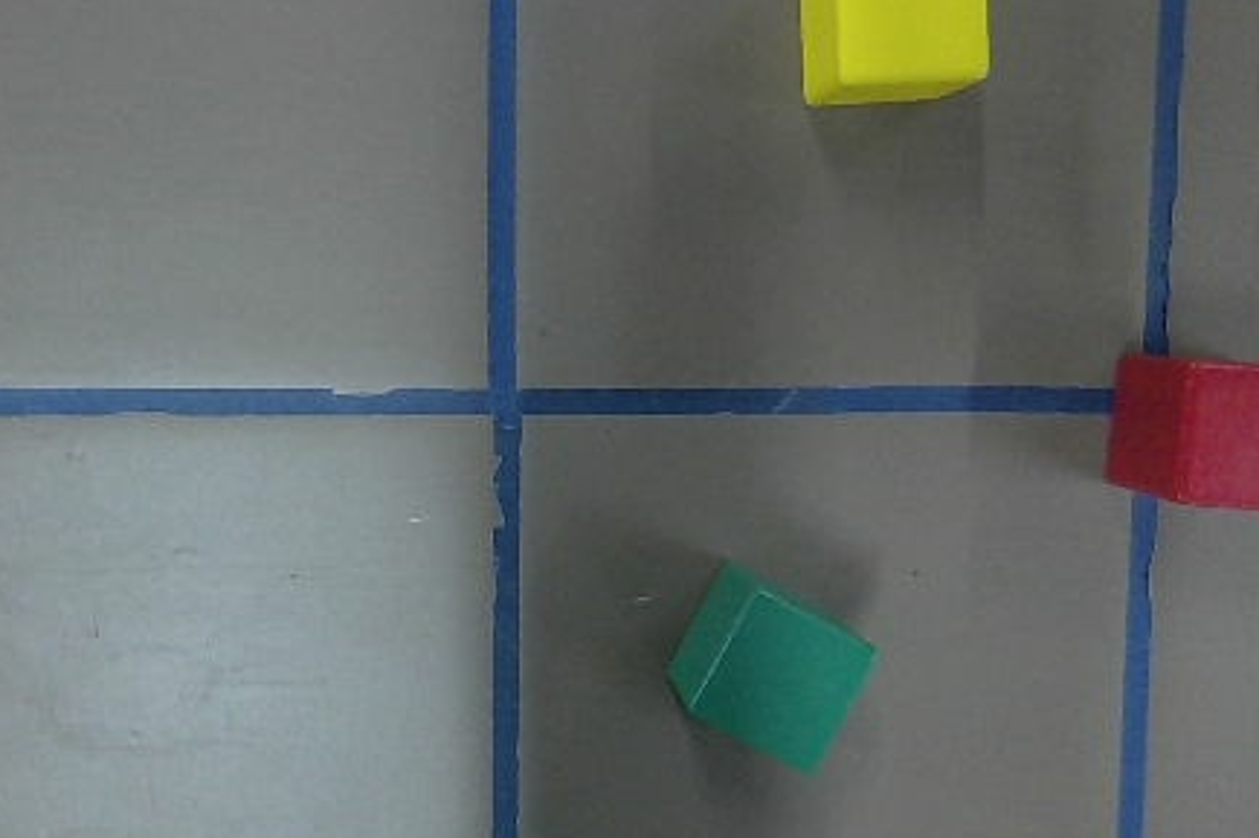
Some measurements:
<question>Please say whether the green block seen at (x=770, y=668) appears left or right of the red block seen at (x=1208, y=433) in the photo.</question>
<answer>Left.</answer>
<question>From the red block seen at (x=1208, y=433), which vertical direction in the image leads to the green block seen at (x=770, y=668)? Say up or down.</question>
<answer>Down.</answer>
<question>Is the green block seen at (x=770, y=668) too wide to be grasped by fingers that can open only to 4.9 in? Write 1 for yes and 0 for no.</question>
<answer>0</answer>
